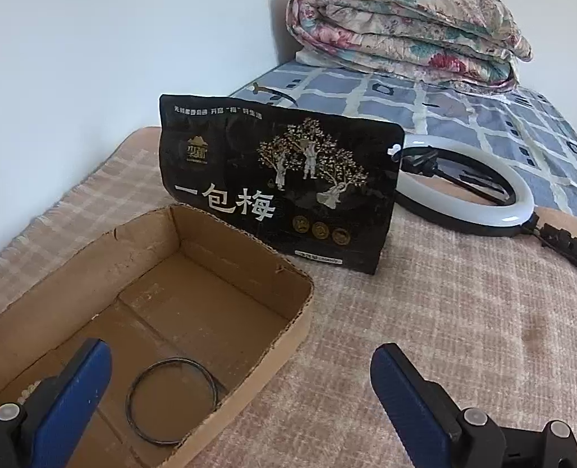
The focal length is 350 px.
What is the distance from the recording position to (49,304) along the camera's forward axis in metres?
0.232

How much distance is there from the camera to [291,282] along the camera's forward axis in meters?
0.251

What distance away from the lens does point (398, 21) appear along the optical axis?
83.5 centimetres

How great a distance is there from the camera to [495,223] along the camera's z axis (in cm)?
35.8

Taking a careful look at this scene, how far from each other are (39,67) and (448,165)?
617mm

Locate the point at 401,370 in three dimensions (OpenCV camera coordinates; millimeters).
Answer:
(34, 40, 93)

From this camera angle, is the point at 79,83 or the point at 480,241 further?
the point at 79,83

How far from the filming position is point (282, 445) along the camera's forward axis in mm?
205

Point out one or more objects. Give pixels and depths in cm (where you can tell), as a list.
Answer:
- ring light [471,186]
- folded floral quilt [404,29]: 84.2 cm
- open cardboard box [269,371]
- thin dark bangle [174,402]
- black snack bag [280,186]: 31.5 cm

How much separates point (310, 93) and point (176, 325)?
2.246 feet

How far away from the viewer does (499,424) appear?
8.08 inches

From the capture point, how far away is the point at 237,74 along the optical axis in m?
0.824

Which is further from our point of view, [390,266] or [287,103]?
[287,103]

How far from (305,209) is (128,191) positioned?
26.3 centimetres

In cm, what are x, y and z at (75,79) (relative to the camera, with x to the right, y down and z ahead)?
(-29.9, -23.0, 39.4)

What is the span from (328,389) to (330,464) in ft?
0.196

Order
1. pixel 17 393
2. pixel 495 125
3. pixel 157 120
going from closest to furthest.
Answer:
pixel 17 393 < pixel 157 120 < pixel 495 125

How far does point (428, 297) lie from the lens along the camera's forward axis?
1.001 feet
